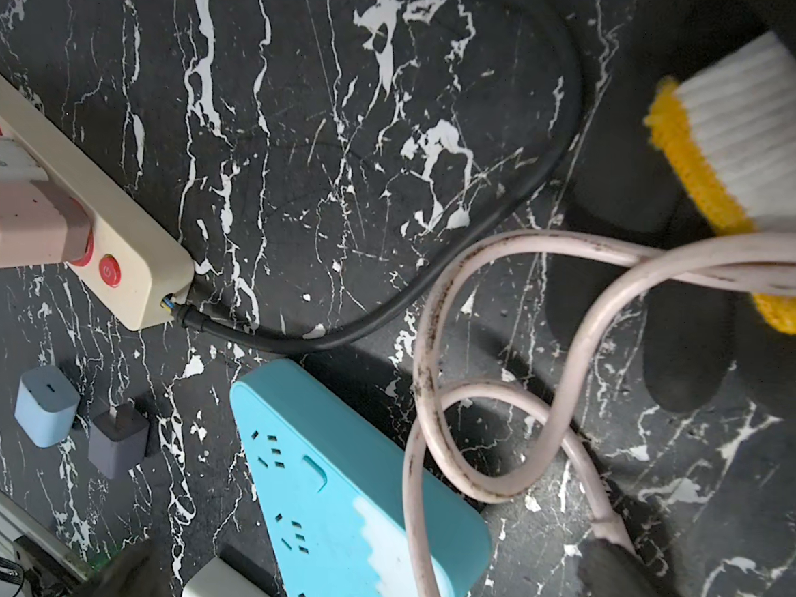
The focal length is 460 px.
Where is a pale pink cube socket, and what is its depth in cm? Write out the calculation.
Pixel: (21, 223)
Edge pixels: (20, 181), (20, 266)
Size in the image = 266 − 181 = 85 px
Real size ≈ 4.2 cm
Depth = focal length × real size ÷ size in the image = 460 × 4.2 ÷ 85 = 22.7 cm
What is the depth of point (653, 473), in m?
0.17
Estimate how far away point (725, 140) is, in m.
0.12
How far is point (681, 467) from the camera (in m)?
0.17
